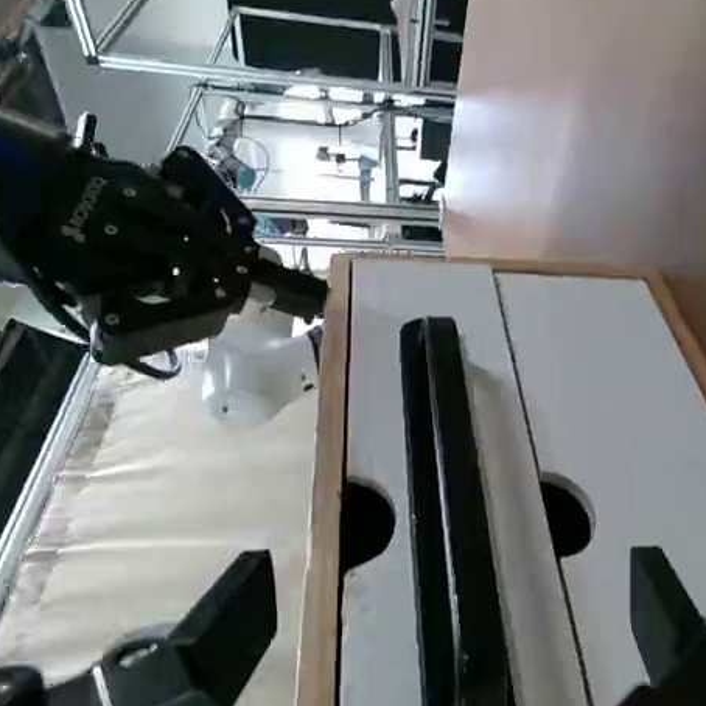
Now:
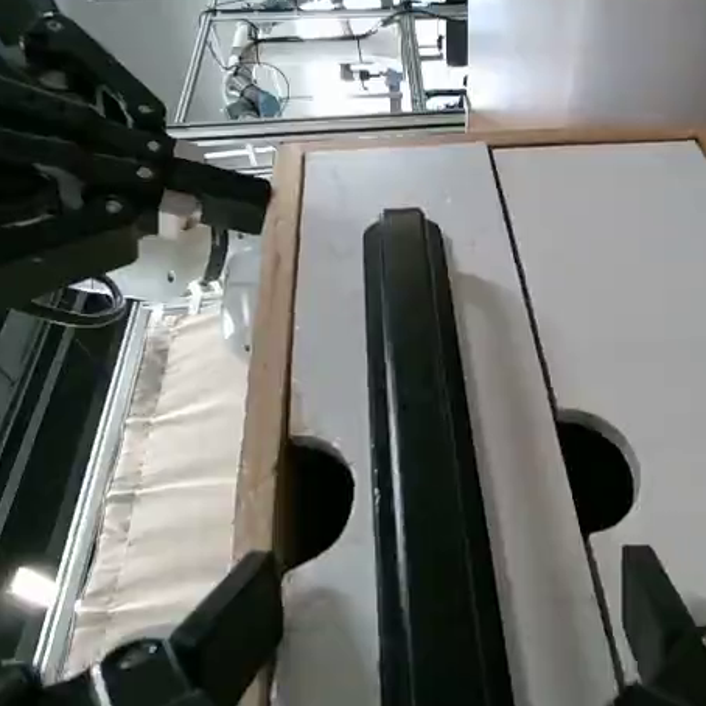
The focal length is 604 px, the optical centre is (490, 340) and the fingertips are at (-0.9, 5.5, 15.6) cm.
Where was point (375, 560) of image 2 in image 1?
[412, 564]
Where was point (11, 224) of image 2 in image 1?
[147, 299]
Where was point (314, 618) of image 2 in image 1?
[370, 601]
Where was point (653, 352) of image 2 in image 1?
[608, 435]
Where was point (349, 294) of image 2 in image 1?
[389, 372]
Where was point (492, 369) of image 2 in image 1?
[493, 437]
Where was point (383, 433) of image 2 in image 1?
[424, 476]
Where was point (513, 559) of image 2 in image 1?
[507, 571]
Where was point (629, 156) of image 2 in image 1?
[596, 288]
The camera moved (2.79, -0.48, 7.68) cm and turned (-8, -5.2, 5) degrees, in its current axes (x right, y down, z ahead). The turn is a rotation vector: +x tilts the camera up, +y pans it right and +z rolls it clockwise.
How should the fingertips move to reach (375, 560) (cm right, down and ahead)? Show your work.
Same point in image 1: (412, 564)
Lens distortion: small
Without the rotation = (412, 564) rotated by (8, 5.2, -5) degrees = (485, 474)
Shift in x = 485 - 375 = 110 px
Pixels from centre = 485 - 490 = -5 px
Depth = (focal length * move right - pixels from centre * move ahead) / shift = (604 * 2.79 - (-5) * 7.68) / 110 = (1685.16 - (-38.4)) / 110 = 1723.56 / 110 = 15.7 cm
Right of the camera = (x - centre x) * depth / focal length = (375 - 490) * 15.7 / 604 = -3.0 cm
Down from the camera = (y - centre y) * depth / focal length = (560 - 340) * 15.7 / 604 = 5.7 cm
From the fingertips = (right, down, depth) - fingertips = (-3.0, 5.7, 15.7) - (-0.9, 5.5, 15.6) = (-2.1, 0.2, 0.1) cm
Between the fingers? maybe
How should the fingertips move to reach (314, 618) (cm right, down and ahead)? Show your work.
Same point in image 1: (370, 601)
Lens distortion: small
Without the rotation = (370, 601) rotated by (8, 5.2, -5) degrees = (449, 510)
Shift in x = 449 - 314 = 135 px
Pixels from centre = 449 - 490 = -41 px
Depth = (focal length * move right - pixels from centre * move ahead) / shift = (604 * 2.79 - (-41) * 7.68) / 135 = (1685.16 - (-314.88)) / 135 = 2000.04 / 135 = 14.8 cm
Right of the camera = (x - centre x) * depth / focal length = (314 - 490) * 14.8 / 604 = -4.3 cm
Down from the camera = (y - centre y) * depth / focal length = (618 - 340) * 14.8 / 604 = 6.8 cm
From the fingertips = (right, down, depth) - fingertips = (-4.3, 6.8, 14.8) - (-0.9, 5.5, 15.6) = (-3.4, 1.3, -0.8) cm
Between the fingers? maybe
